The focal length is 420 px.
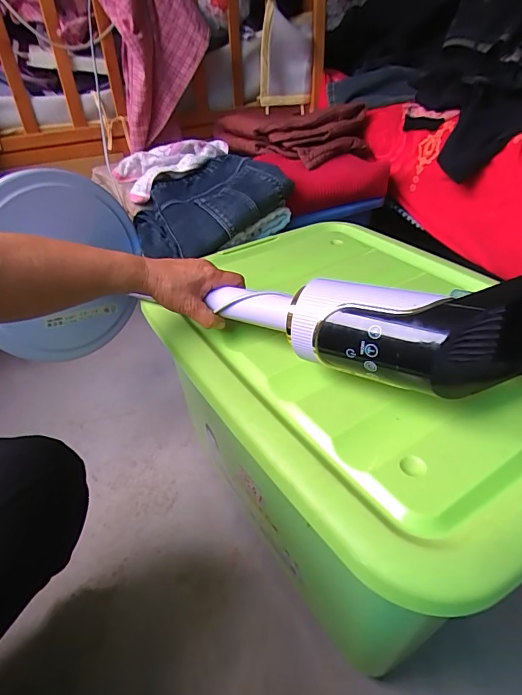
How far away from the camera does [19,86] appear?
2.812 feet

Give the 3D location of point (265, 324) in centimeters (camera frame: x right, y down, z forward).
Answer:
(0.5, -2.6, 47.2)

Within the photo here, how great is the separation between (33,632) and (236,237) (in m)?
0.710

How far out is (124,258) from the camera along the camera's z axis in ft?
1.488

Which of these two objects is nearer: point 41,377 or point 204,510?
point 204,510

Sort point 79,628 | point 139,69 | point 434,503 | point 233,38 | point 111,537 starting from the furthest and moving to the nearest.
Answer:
point 233,38
point 139,69
point 111,537
point 79,628
point 434,503

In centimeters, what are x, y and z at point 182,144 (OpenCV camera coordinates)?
(-17.0, -43.9, 88.3)

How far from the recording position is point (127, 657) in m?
0.603

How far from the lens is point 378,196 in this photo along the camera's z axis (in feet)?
3.104

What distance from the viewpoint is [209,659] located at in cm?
60.6

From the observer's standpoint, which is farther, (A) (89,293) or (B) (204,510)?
(B) (204,510)

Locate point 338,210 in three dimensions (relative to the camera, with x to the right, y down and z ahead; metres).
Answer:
(0.171, -0.302, 0.909)

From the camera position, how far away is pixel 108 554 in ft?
2.335

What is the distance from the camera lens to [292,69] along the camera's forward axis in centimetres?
106.6

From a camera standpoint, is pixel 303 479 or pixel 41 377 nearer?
pixel 303 479

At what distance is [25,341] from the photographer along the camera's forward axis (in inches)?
27.52

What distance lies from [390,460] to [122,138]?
969 mm

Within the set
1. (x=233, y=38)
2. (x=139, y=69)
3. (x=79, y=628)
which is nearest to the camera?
(x=79, y=628)

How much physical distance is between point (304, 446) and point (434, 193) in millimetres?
777

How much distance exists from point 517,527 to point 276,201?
2.115 feet

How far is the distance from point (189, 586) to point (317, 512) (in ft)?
1.433

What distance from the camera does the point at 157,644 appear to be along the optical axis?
615mm

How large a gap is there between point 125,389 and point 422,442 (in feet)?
2.572
